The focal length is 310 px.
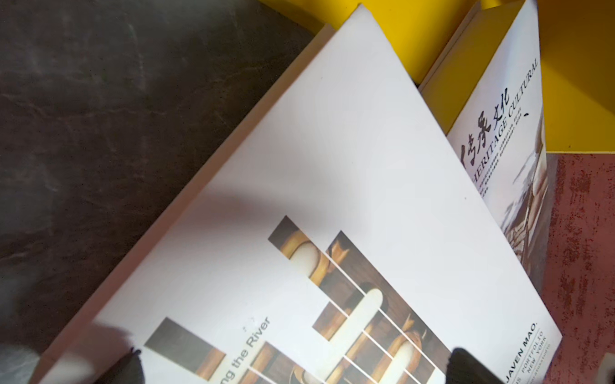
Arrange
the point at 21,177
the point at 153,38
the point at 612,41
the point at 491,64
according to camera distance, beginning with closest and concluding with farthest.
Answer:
the point at 21,177 < the point at 153,38 < the point at 491,64 < the point at 612,41

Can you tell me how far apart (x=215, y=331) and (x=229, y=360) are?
0.51 inches

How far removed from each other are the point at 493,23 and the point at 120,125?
258 millimetres

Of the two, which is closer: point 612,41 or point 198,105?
point 198,105

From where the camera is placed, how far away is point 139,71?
0.113m

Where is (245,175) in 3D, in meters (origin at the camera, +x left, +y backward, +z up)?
(0.022, -0.106, 0.005)

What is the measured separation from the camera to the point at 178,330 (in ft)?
0.328

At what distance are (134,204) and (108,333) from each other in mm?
45

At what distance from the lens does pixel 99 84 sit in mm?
105

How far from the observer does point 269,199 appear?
112 millimetres

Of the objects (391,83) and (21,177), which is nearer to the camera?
(21,177)

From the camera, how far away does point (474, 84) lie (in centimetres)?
20.0

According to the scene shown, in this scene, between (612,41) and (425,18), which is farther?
(612,41)

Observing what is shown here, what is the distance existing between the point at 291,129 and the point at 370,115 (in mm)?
38

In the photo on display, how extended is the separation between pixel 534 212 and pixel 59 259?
0.404 metres

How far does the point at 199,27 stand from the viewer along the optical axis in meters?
0.127

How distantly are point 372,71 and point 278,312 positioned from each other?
9.9 cm

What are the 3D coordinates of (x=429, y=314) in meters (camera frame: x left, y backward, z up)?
(-0.065, -0.168, -0.061)

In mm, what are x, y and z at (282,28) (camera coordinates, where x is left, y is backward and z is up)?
(13, -156, 78)

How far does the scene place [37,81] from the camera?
0.308 feet

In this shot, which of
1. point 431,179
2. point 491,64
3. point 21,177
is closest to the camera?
point 21,177

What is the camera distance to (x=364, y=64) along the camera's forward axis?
127 mm

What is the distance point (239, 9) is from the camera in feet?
0.457
